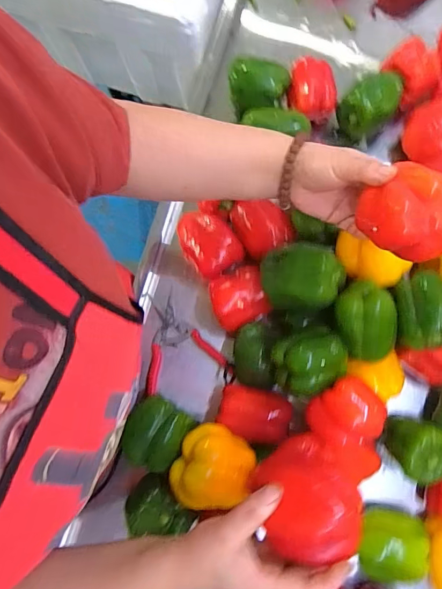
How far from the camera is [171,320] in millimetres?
600

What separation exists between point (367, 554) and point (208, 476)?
0.22 m

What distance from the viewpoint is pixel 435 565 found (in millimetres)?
428

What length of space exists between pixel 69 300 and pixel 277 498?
0.705ft

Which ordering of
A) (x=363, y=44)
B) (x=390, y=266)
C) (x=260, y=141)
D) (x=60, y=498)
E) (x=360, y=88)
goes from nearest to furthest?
1. (x=60, y=498)
2. (x=260, y=141)
3. (x=390, y=266)
4. (x=360, y=88)
5. (x=363, y=44)

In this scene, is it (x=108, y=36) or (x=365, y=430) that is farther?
(x=108, y=36)

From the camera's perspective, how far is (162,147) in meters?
0.42

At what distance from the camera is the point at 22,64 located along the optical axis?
0.25m

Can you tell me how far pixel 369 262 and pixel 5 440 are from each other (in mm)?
407

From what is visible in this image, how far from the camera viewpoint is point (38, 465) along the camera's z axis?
0.888 feet

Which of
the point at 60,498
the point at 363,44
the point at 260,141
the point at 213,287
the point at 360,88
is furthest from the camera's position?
the point at 363,44

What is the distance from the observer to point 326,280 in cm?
45.4

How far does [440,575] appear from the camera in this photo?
1.377 ft

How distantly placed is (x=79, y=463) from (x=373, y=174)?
0.34m

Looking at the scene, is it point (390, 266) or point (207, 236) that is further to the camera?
point (207, 236)

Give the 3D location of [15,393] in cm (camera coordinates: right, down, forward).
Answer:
(-12.8, 6.4, 25.8)

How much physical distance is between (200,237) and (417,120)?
34.9 cm

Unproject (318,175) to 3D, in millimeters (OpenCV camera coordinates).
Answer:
(98, -115, 389)

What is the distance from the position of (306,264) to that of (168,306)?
0.24 m

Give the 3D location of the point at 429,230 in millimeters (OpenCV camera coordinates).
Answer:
(178, -53, 323)

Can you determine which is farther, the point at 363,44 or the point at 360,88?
the point at 363,44

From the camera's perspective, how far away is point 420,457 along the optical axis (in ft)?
1.44

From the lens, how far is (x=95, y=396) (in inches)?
12.01
